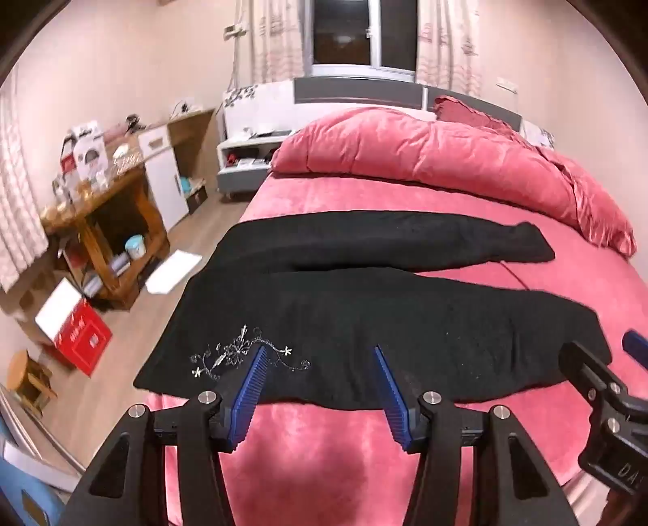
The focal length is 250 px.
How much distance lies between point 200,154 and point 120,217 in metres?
1.061

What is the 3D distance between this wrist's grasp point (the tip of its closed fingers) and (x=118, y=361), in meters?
1.166

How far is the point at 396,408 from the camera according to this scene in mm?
78

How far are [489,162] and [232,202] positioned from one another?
69.65 inches

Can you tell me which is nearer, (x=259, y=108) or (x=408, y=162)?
(x=408, y=162)

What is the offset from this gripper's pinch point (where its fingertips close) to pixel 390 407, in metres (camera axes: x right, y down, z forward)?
(0.028, 0.014, -0.047)

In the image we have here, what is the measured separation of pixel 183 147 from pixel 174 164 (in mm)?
487

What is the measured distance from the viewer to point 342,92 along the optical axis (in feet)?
4.815

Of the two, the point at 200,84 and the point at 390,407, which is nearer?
the point at 390,407

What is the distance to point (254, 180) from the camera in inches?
64.91

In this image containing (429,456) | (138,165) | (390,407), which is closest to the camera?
(429,456)

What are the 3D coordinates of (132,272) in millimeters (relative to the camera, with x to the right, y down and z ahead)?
(-915, -45, 981)

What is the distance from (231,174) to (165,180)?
0.555m

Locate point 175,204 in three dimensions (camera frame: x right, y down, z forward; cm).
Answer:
(-87.8, -47.5, 130.2)

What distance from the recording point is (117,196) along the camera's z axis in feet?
3.103

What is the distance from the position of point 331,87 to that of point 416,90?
0.666 meters

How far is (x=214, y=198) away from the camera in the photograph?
1.944 meters

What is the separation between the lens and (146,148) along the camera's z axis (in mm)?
1064

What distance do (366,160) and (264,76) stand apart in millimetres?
1588

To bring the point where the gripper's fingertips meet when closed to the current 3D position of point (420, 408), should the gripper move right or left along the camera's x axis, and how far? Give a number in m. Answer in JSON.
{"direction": "right", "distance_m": 0.035}

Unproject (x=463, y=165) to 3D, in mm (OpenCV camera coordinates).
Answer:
(414, -328, 564)

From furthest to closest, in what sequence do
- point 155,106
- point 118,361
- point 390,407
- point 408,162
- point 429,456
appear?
point 155,106, point 118,361, point 408,162, point 390,407, point 429,456

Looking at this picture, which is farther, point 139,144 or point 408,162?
point 139,144

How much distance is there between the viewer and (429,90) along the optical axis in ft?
4.419

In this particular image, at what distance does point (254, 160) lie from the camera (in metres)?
1.707

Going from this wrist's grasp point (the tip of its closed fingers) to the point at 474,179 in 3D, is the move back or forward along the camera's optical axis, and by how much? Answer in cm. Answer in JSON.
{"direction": "forward", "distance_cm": 45.2}

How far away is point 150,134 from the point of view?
106.4 centimetres
